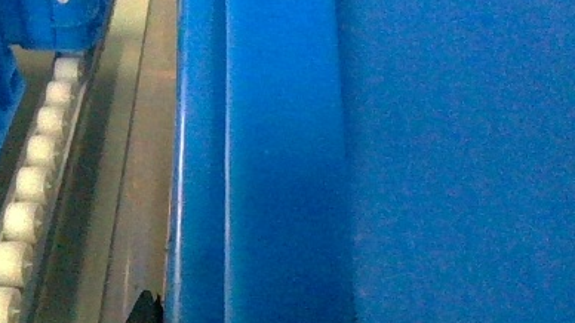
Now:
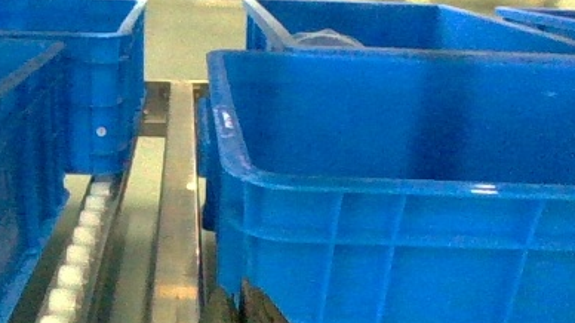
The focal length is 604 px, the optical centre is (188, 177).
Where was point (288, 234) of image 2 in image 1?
out of view
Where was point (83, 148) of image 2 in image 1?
[41, 21]
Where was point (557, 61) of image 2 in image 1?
out of view
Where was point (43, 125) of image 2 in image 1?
out of view
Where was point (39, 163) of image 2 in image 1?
out of view
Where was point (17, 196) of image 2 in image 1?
out of view
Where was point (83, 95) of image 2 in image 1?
out of view
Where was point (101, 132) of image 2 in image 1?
out of view
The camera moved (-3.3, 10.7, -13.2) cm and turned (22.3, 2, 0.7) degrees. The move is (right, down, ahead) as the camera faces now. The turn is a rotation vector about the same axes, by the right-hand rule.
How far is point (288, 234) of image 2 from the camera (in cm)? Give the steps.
Same point in image 1: out of view, so can't triangulate
Depth ≈ 27.8 cm
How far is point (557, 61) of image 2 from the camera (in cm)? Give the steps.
Same point in image 1: out of view, so can't triangulate
Depth ≈ 58.9 cm
